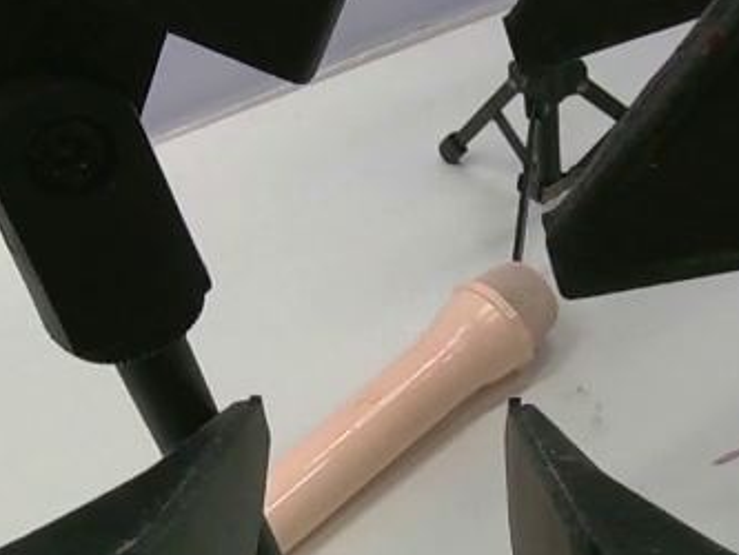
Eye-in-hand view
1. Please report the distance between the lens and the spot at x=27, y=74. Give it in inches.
Depth: 4.2 in.
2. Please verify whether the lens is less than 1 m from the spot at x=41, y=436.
yes
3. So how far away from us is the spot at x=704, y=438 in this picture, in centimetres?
Maybe 37.2 cm.
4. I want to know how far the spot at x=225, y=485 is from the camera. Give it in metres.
That's 0.118 m.
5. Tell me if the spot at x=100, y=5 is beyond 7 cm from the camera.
yes
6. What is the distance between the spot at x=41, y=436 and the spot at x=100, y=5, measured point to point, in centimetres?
It's about 39.6 cm.
